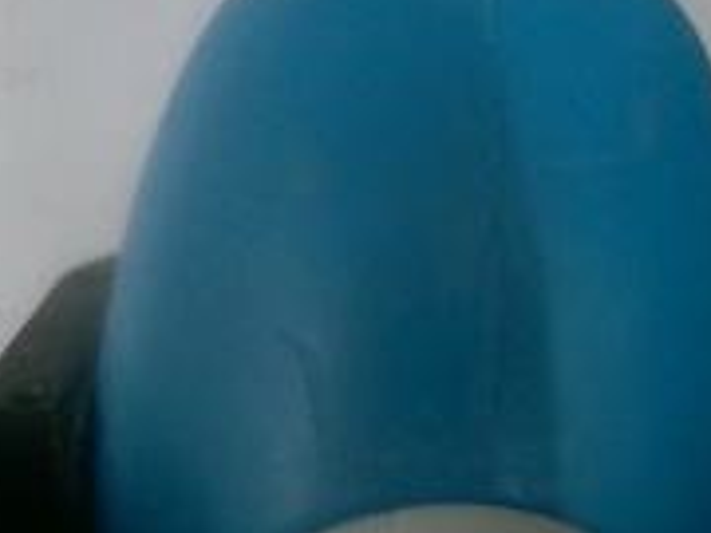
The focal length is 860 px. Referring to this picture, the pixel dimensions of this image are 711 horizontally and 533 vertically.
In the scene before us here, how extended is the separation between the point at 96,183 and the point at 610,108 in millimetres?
166

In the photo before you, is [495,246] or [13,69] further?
[13,69]

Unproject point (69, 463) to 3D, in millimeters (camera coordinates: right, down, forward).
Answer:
(-25, 17, 74)

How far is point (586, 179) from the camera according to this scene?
0.077 m

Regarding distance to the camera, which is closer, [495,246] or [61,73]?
[495,246]

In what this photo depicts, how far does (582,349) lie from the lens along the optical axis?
72 millimetres

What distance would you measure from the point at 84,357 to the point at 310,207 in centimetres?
2.8

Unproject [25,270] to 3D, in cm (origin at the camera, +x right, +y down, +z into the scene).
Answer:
(-9.0, 0.1, 22.7)

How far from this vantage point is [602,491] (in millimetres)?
71

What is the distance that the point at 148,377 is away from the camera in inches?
2.94

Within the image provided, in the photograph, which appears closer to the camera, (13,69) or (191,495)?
(191,495)

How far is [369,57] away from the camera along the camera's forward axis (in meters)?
0.078

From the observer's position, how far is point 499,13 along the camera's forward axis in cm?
8.2

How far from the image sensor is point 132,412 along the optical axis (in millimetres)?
75

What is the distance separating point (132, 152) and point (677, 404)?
0.559 ft

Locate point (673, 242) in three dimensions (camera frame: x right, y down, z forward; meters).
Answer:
(0.028, -0.002, 0.077)

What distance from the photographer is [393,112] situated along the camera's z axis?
76mm

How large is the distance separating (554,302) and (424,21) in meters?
0.029

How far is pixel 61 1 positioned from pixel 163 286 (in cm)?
15.2

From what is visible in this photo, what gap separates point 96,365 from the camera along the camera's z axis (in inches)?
3.24
